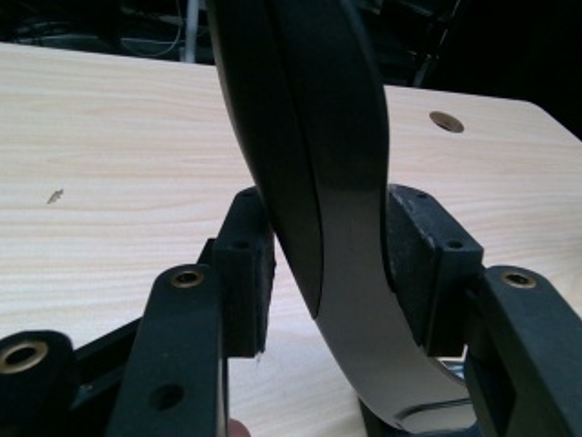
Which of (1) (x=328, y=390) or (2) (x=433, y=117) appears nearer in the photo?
(1) (x=328, y=390)

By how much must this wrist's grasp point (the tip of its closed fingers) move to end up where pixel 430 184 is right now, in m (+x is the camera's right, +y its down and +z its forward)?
(0.132, -0.037, 0.297)

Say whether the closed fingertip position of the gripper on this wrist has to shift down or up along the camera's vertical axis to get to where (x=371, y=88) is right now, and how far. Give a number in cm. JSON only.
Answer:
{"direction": "up", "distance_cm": 2.5}

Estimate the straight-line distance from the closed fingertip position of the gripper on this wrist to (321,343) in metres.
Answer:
0.16

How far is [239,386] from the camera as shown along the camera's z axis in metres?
0.22

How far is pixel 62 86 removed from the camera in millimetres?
373

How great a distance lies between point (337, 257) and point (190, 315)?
0.121ft

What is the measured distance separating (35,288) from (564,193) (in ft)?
1.77

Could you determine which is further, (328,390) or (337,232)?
(328,390)

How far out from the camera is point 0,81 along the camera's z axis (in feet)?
1.17

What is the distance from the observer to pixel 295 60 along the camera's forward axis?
0.07 m

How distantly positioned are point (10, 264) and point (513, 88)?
1554mm

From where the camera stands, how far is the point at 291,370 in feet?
0.78

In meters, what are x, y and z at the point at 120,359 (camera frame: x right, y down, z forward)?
(-0.029, 0.024, 0.069)

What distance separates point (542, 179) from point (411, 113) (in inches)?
7.16

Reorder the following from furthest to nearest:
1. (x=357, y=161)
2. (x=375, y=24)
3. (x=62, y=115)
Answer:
1. (x=375, y=24)
2. (x=62, y=115)
3. (x=357, y=161)

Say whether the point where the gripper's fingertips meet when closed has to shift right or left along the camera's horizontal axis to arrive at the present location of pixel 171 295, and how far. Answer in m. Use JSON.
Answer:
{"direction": "left", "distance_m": 0.035}

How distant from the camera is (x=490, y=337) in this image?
0.225ft

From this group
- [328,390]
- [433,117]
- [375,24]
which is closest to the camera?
[328,390]

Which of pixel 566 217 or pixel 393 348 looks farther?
pixel 566 217

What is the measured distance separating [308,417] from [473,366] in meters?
0.17

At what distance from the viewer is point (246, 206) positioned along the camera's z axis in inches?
3.82

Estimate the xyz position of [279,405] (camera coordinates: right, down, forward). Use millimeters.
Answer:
(-6, 104, 220)

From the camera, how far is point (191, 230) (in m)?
0.29

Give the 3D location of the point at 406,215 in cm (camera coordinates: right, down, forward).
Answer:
(2.7, -0.1, 9.0)

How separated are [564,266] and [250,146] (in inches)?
15.76

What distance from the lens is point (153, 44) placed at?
175.6cm
